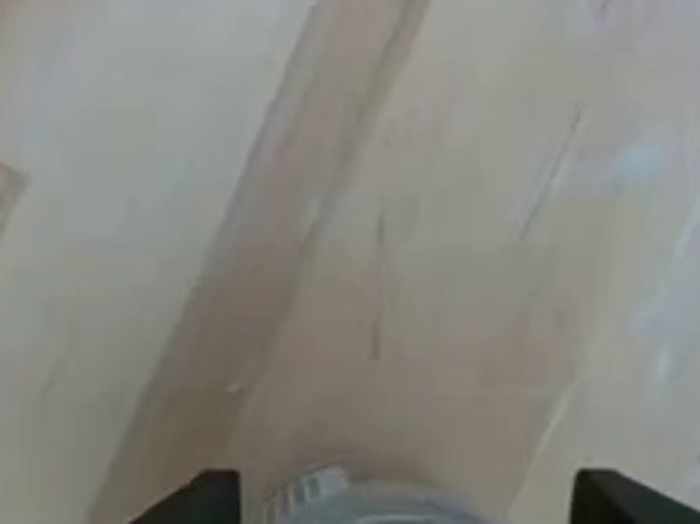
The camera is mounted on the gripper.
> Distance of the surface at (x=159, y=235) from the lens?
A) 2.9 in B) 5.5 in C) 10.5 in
B
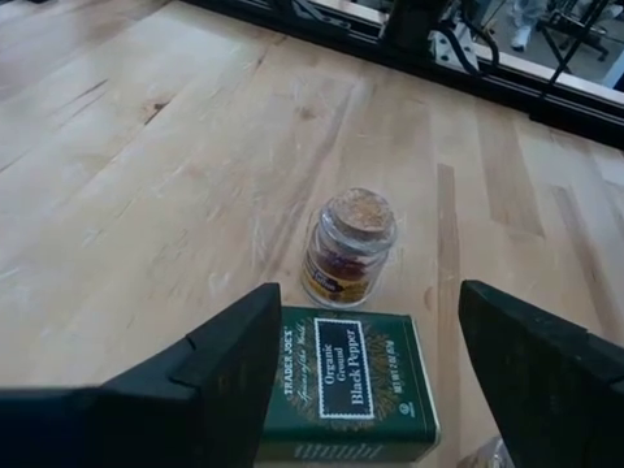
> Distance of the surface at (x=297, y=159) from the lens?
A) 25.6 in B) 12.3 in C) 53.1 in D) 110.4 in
B
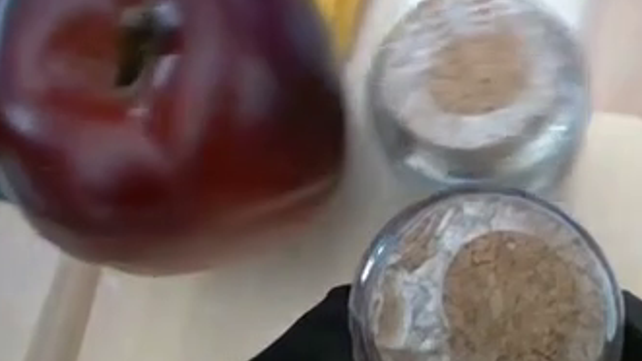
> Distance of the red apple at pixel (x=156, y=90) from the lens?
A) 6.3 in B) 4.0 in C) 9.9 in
B
